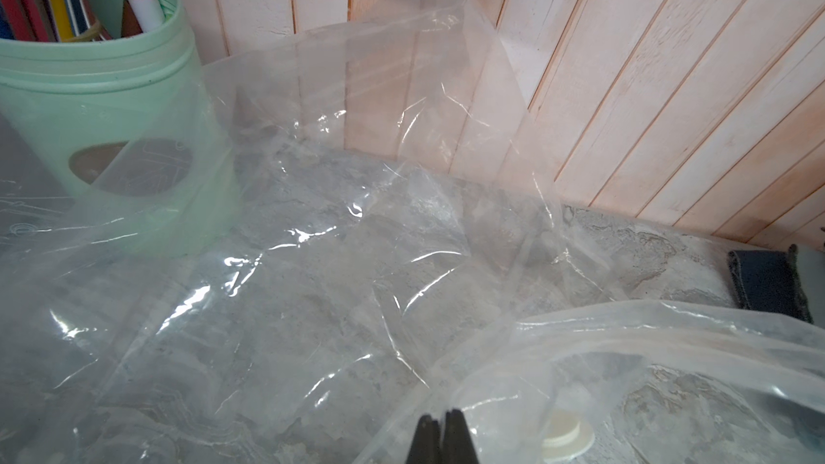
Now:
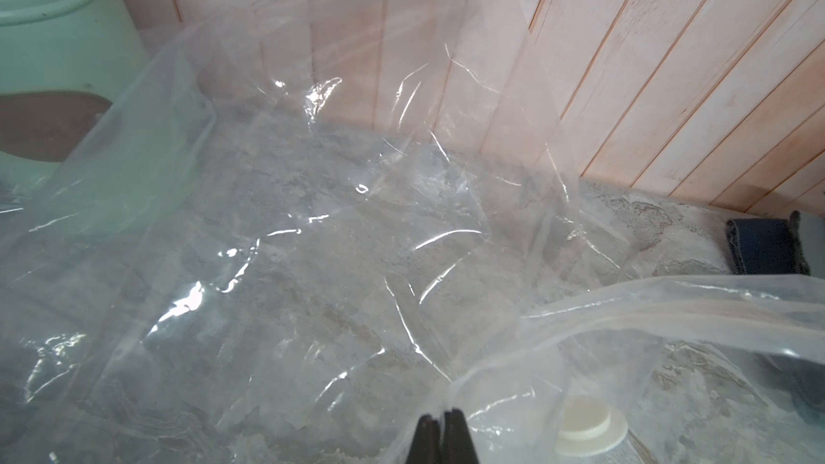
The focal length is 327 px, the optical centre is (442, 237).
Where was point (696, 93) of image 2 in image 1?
[697, 133]
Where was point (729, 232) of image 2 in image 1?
[731, 263]
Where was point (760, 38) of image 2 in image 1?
[755, 87]
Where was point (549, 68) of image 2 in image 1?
[561, 109]
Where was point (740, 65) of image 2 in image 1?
[737, 109]
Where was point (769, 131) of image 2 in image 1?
[767, 168]
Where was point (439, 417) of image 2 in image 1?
on the gripper
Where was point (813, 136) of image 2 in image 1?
[809, 173]
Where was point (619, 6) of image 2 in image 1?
[625, 58]
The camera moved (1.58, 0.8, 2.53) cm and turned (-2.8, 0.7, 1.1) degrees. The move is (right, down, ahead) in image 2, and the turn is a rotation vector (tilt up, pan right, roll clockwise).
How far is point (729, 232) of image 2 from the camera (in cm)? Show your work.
Match in image 1: (731, 263)
Lens distortion: small
Without the rotation = (731, 263) rotated by (2.8, -0.7, -1.1) degrees = (724, 241)
Shift in y = 241 − 232 = 9 px, too small to triangulate
Depth ≈ 36.6 cm
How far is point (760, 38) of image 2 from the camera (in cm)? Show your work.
Match in image 1: (755, 87)
Lens distortion: small, but non-square pixels can throw off triangulation
Depth ≈ 31.0 cm
